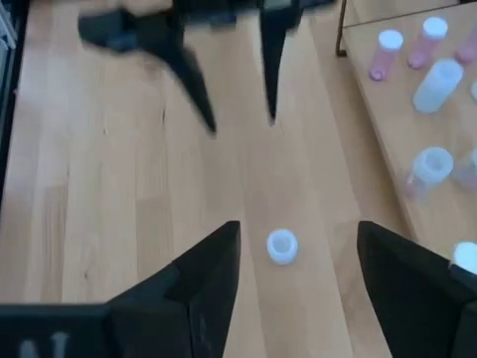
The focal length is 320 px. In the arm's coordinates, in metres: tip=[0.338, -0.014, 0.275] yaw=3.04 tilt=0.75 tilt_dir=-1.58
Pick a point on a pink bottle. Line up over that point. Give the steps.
Pink bottle: at (390, 39)
Going straight down, the gripper lands at: (296, 284)
Error right in the picture ≈ 0.112 m
Error up in the picture ≈ 0.254 m
Picture right, in the arm's axes = (cos(yaw), sin(yaw)) = (cos(3.04), sin(3.04)) = (-0.995, 0.101)
Picture up, in the arm's axes = (-sin(yaw), cos(yaw)) = (-0.101, -0.995)
Move = error right * picture right + error up * picture up = 0.112 * (-0.995, 0.101) + 0.254 * (-0.101, -0.995) = (-0.137, -0.241) m
New position = tip + move = (0.338, -0.014) + (-0.137, -0.241) = (0.201, -0.255) m
Distance to move = sqrt((-0.137)^2 + (-0.241)^2) = 0.277 m
Lined up already (within 0.02 m)? 0.277 >= 0.02, so no
